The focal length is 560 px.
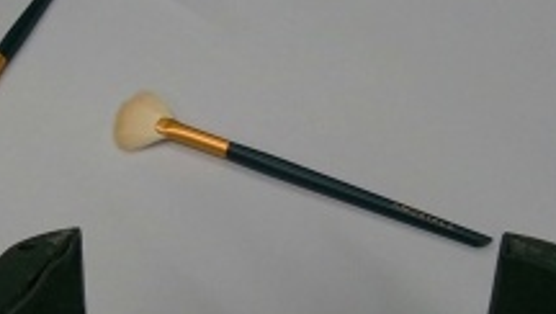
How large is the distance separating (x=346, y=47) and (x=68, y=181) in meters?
0.152

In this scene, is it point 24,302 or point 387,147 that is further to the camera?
point 387,147

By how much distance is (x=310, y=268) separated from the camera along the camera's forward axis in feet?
0.665

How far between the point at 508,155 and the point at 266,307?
12.4 cm

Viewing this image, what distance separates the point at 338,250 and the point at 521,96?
12.3 centimetres

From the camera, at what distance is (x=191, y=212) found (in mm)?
219

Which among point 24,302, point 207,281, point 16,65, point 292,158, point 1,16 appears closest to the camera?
point 24,302

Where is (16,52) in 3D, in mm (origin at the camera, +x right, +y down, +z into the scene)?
(-136, -54, 288)

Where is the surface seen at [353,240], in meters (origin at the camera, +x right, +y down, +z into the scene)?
(0.028, 0.032, 0.211)

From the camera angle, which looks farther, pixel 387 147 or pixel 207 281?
pixel 387 147

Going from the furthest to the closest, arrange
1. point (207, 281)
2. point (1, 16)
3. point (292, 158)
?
point (1, 16)
point (292, 158)
point (207, 281)

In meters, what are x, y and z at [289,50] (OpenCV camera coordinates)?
(0.005, -0.053, 0.290)

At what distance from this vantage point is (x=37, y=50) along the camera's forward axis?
290 mm

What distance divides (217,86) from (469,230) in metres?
0.131

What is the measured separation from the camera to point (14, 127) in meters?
0.251

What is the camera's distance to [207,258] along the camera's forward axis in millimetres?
204

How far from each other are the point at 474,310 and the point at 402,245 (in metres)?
0.034

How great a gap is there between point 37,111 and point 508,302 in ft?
0.746

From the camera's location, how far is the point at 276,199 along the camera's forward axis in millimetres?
224

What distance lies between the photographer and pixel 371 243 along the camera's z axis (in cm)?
21.1

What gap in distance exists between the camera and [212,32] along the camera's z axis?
30.1 cm

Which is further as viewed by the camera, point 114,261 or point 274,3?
point 274,3

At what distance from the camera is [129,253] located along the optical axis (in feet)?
0.674
